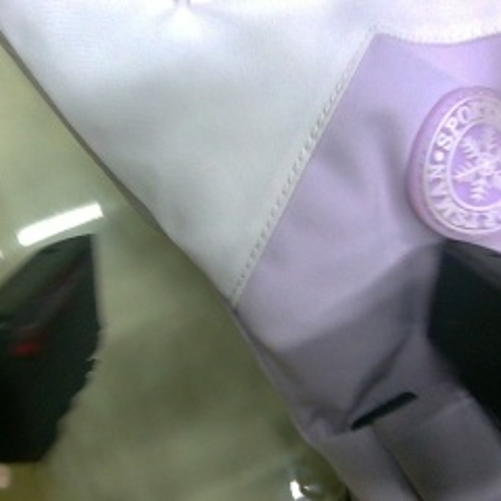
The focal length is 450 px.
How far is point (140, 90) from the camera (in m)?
0.077
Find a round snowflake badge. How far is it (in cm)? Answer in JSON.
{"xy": [472, 157], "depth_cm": 7.6}
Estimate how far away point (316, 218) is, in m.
0.076
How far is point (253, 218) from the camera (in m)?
0.077
